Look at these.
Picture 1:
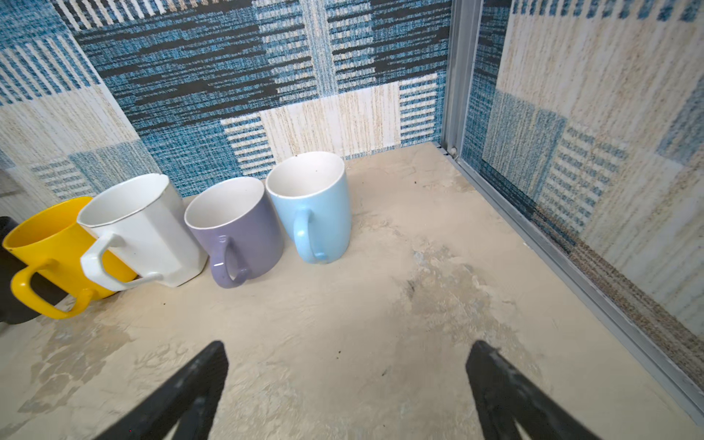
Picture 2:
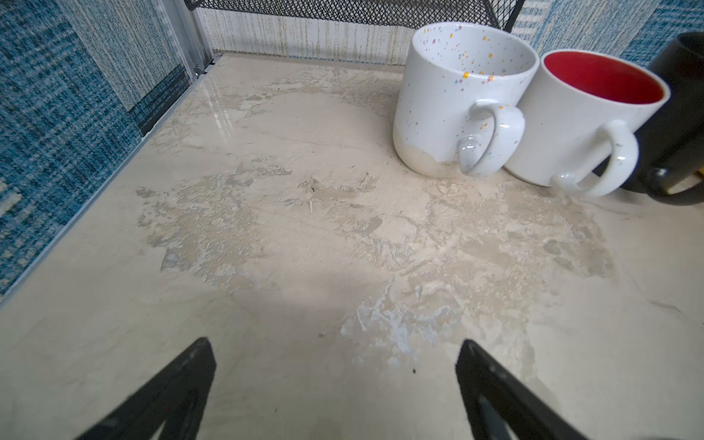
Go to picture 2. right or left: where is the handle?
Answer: Right
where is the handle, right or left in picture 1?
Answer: Left
